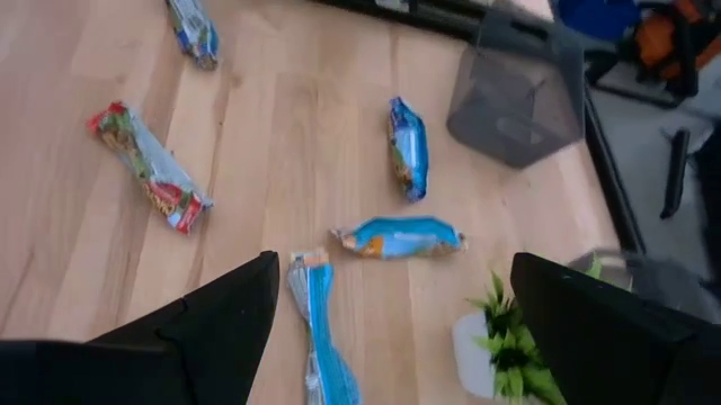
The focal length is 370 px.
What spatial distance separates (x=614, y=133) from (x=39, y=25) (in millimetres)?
2394

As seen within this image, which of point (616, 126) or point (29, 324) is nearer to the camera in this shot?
point (29, 324)

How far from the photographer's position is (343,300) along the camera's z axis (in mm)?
328

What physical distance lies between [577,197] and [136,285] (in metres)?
0.50

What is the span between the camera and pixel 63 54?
338 millimetres

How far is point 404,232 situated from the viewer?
34.7 cm

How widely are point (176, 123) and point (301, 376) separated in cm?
25.6

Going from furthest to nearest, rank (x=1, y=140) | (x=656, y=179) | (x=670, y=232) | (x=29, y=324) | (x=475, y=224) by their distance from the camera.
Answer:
1. (x=656, y=179)
2. (x=670, y=232)
3. (x=475, y=224)
4. (x=1, y=140)
5. (x=29, y=324)

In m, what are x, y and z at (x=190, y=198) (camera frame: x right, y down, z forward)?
(-0.141, -0.005, 0.300)

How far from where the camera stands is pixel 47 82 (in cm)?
32.3

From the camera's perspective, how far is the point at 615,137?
199.5 centimetres

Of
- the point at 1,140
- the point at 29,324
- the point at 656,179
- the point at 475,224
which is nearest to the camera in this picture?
the point at 29,324

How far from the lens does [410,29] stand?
51.0cm

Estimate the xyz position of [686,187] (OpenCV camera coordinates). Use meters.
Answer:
(1.803, -0.098, 2.014)

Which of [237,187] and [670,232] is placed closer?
[237,187]

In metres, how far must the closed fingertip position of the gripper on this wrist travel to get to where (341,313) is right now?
0.23

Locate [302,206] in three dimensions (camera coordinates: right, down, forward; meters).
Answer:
(-0.057, 0.002, 0.352)

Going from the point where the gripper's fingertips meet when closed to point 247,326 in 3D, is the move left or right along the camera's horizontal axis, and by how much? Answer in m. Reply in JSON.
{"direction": "left", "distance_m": 0.036}

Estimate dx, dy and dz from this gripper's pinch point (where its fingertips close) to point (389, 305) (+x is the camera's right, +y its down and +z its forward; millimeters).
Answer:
(15, 75, 230)

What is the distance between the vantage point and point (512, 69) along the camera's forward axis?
0.54m

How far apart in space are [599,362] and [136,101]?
39.5cm

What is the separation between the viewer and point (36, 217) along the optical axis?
279mm

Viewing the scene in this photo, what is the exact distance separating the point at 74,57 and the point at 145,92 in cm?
7.0

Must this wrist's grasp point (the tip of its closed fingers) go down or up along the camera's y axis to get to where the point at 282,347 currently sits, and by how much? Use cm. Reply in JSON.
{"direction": "down", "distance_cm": 9.7}

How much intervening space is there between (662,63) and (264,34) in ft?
9.07

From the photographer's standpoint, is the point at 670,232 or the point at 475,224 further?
the point at 670,232

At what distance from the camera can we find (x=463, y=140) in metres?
0.45
